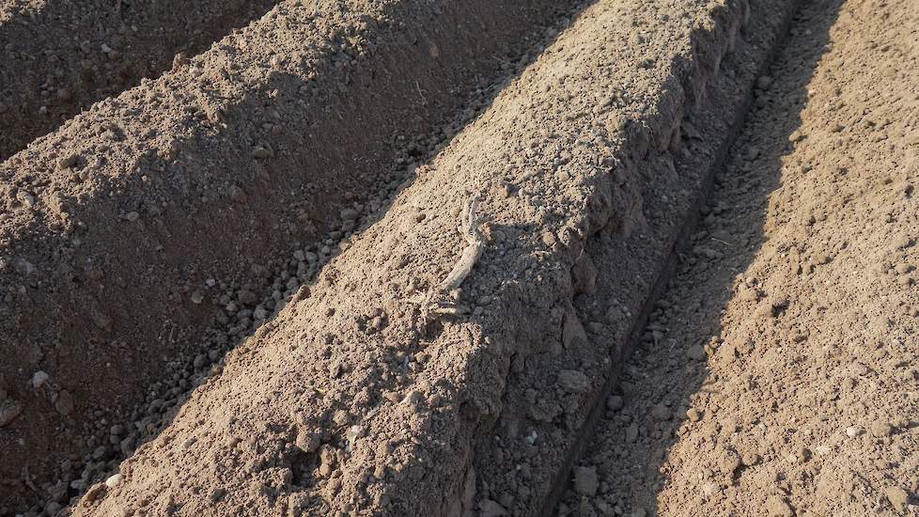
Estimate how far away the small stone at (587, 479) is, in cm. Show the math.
Opposite edges: (586, 466), (586, 496)
Physical size ~ 15.8 cm
Size in the image = 496 - 466 = 30 px
Focal length ~ 740 px
Distance = focal length * physical size / size in the image = 740 * 15.8 / 30 = 389.7 cm
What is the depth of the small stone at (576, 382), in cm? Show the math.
Opposite edges: (557, 381), (590, 381)
Physical size ~ 18.0 cm
Size in the image = 590 - 557 = 33 px
Distance = focal length * physical size / size in the image = 740 * 18.0 / 33 = 403.6 cm
